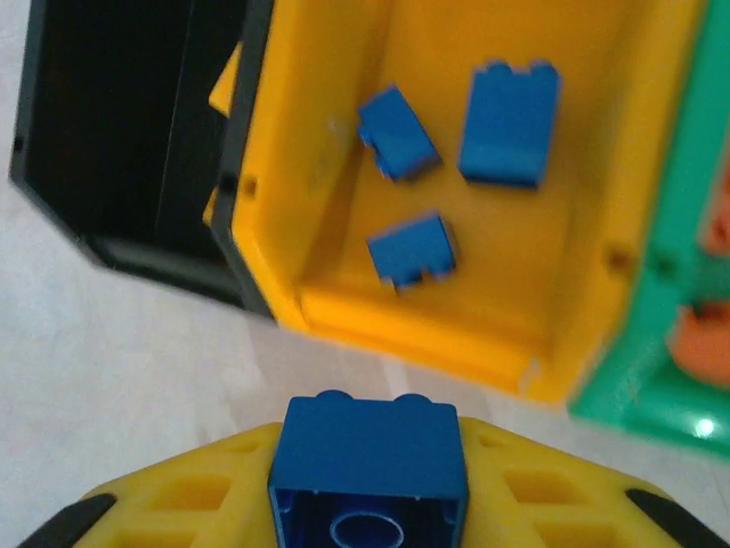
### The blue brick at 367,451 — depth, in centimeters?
7.2 cm

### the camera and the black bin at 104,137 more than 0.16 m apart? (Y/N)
Y

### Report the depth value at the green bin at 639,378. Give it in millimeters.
129 mm

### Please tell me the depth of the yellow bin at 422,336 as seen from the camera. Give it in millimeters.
169 mm

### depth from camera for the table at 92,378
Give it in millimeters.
294 mm

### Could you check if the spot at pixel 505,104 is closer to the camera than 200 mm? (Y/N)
Y

